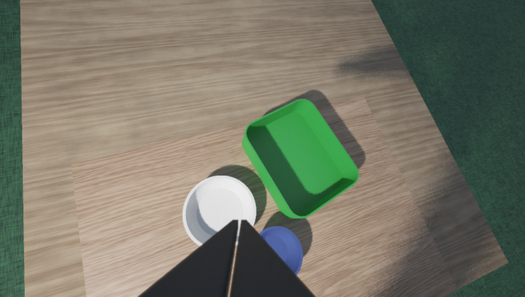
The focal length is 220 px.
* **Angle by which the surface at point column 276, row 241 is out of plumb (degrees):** 90°
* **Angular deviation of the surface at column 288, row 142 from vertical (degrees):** 90°
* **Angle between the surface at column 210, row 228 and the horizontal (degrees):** 0°
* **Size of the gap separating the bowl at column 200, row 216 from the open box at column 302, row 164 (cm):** 3 centimetres
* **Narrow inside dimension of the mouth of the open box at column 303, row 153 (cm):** 13 centimetres
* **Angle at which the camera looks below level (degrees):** 69°
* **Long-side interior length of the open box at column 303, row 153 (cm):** 17 centimetres
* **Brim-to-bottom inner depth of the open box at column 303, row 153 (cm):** 5 centimetres
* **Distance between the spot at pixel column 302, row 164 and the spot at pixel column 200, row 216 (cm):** 20 centimetres
